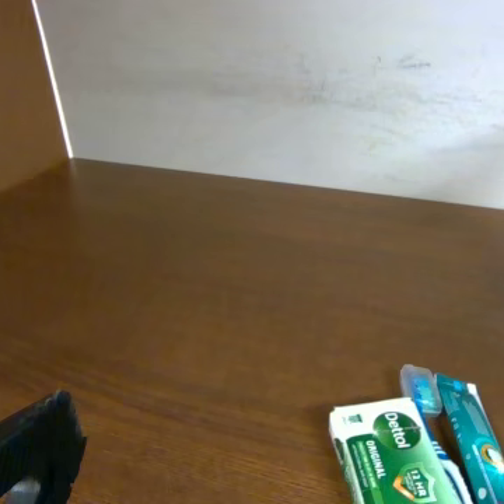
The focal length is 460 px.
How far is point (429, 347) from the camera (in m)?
0.37
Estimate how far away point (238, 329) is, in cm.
38.4
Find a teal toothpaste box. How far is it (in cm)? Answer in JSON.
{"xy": [457, 394], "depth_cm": 30.6}
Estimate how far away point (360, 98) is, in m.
0.59
